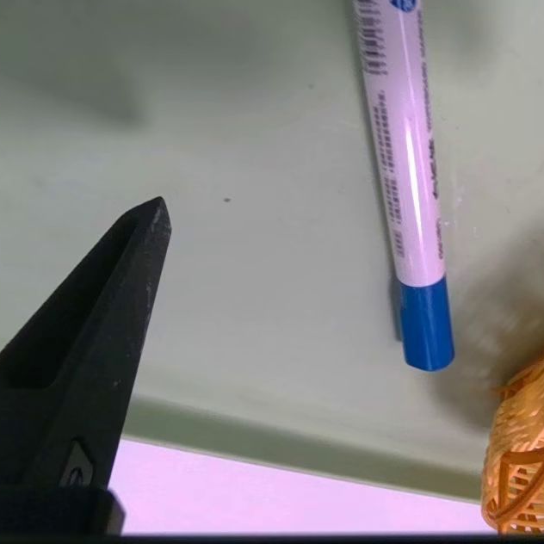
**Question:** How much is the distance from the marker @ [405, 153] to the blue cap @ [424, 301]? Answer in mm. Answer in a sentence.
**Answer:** The marker @ [405, 153] and the blue cap @ [424, 301] sit about 53 millimetres from each other.

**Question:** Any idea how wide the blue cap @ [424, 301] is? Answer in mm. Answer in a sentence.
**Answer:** Measured across, the blue cap @ [424, 301] comes to 17 millimetres.

